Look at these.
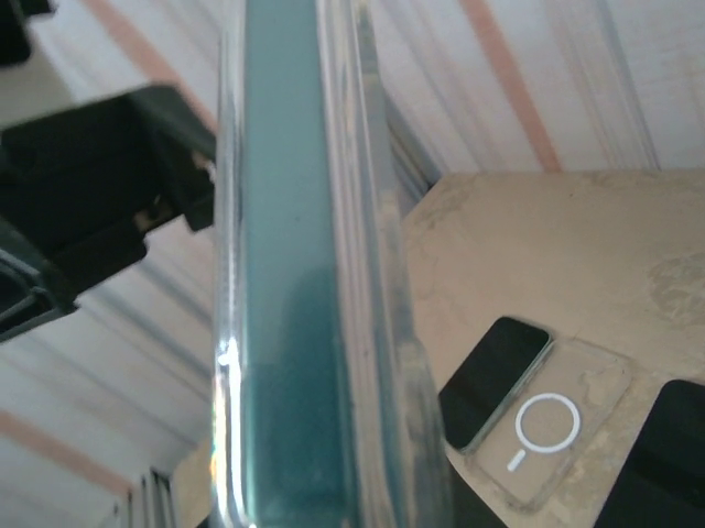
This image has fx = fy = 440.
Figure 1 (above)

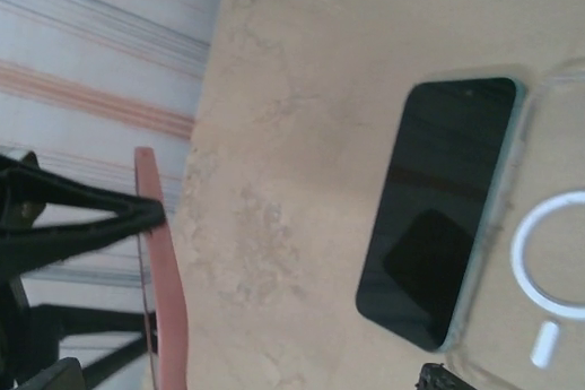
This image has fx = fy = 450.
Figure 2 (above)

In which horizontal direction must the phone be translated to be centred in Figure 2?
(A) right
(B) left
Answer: (B) left
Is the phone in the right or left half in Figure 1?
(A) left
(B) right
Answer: (B) right
